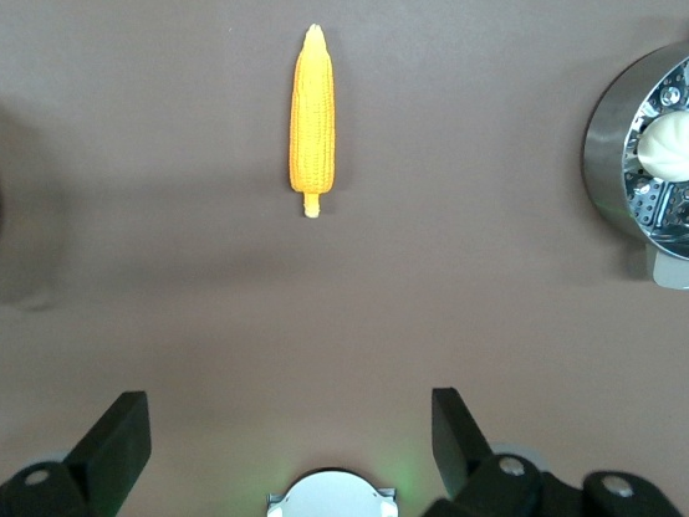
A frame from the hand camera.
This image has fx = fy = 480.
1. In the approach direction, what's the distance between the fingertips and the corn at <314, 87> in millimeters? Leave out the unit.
370
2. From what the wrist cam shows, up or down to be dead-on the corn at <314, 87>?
up
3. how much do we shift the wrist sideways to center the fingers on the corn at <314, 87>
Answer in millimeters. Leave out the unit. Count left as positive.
-4
